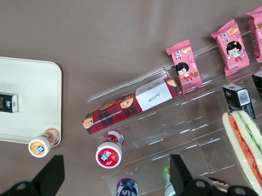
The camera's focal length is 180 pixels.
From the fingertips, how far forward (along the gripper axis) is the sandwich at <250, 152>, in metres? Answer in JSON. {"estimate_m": 0.154}
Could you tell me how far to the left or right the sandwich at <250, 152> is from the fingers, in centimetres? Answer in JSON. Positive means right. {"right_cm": 21.8}
